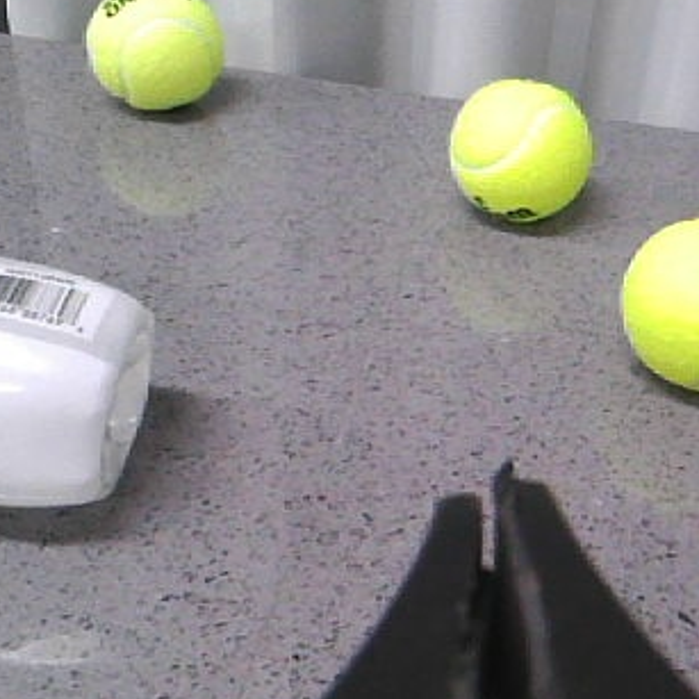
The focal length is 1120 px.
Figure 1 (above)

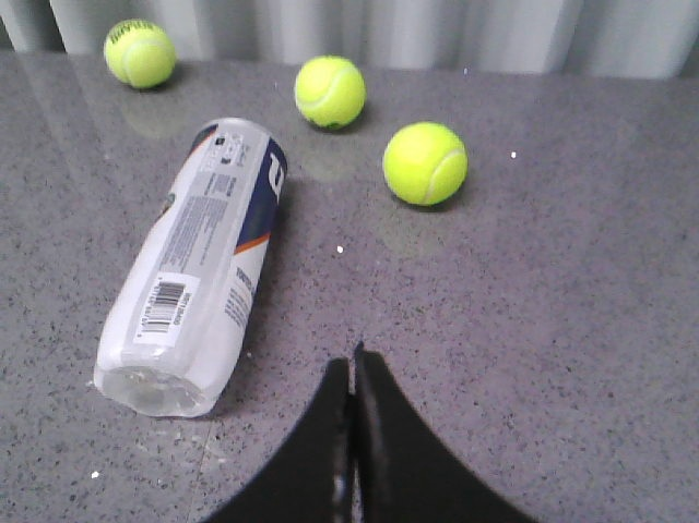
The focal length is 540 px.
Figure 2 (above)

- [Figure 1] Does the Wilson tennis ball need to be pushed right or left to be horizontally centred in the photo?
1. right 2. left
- 2
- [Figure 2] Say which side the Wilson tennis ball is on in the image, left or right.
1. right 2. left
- 2
